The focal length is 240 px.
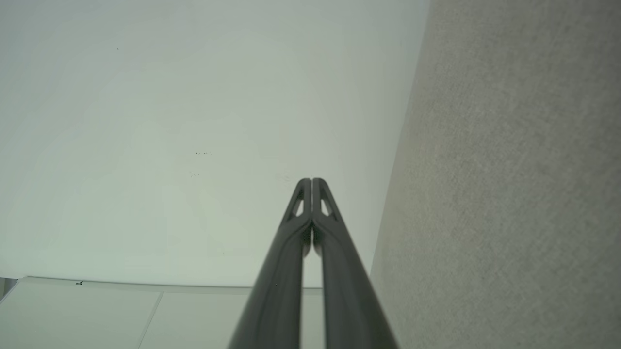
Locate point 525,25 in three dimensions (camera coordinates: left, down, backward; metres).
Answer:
(-0.141, -0.096, -0.145)

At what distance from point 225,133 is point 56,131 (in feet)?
1.521

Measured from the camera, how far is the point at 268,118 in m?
0.628

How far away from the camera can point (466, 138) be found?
0.204 meters

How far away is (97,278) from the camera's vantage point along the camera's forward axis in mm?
946

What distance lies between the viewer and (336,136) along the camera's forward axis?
2.144 ft

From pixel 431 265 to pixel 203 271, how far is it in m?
0.886

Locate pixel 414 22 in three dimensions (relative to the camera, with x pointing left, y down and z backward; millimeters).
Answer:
(-227, -325, -502)

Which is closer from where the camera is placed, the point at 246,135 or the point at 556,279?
the point at 556,279

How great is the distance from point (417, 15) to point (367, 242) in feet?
2.315

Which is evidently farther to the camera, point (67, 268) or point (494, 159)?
point (67, 268)

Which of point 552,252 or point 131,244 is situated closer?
point 552,252

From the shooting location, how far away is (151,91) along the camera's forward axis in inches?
23.28

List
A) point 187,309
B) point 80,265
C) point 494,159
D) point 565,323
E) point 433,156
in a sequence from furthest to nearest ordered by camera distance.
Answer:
point 80,265, point 187,309, point 433,156, point 494,159, point 565,323

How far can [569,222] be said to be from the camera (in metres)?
0.121

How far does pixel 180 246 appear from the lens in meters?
0.836

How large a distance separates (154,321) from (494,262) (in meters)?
0.993

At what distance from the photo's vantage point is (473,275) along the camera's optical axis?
0.639 ft

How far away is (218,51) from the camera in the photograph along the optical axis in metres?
0.547

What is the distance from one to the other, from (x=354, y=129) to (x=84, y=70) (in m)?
0.704

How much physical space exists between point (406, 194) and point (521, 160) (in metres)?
0.199

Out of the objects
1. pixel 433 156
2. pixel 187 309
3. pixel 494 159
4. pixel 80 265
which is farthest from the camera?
pixel 80 265

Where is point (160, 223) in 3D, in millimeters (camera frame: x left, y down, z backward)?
(499, 173, -784)
